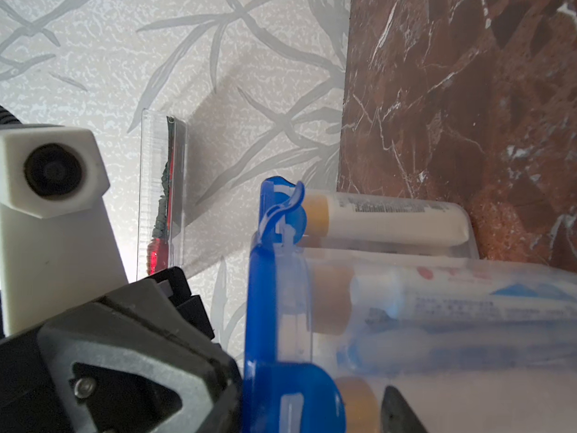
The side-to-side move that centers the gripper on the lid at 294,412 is 4 millimetres left.
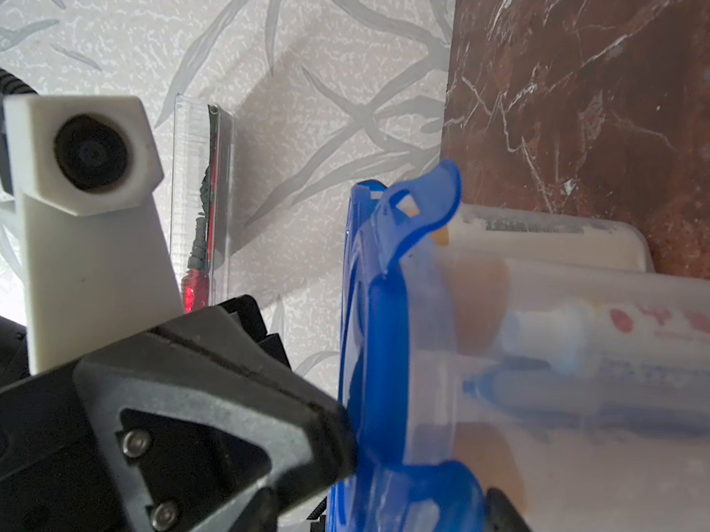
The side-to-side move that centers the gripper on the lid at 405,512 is 6 millimetres right.
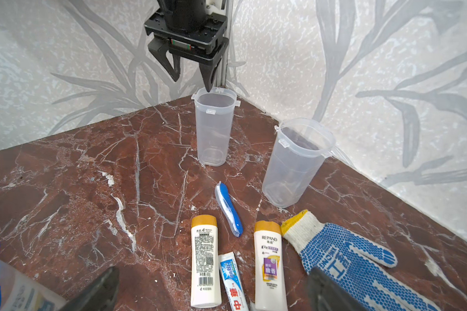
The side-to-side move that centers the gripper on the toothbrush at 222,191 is 18 millimetres right.
